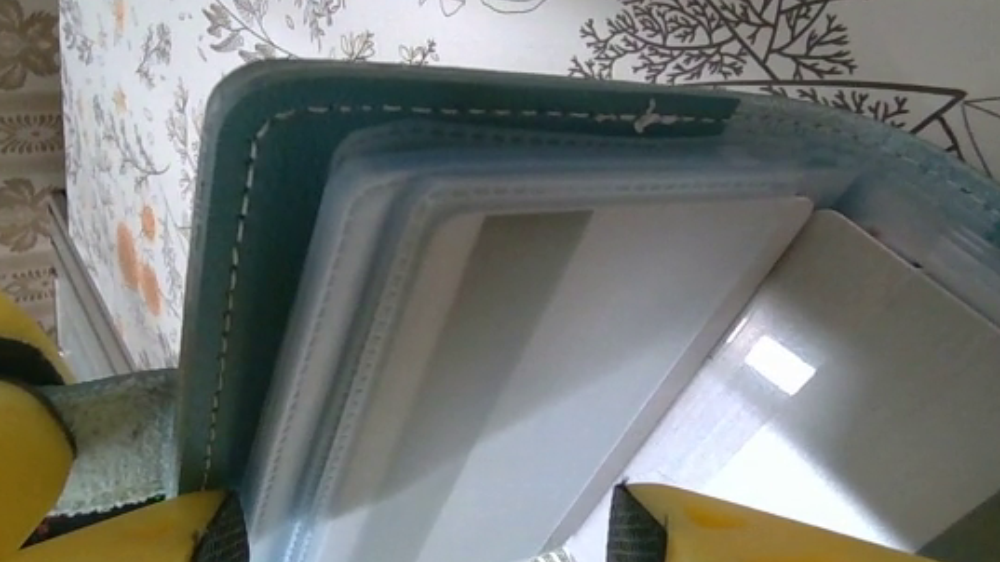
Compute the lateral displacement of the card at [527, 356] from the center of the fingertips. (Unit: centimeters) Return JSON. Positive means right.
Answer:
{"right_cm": 1.2}
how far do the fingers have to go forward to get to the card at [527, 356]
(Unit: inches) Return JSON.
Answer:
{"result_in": 0.2}
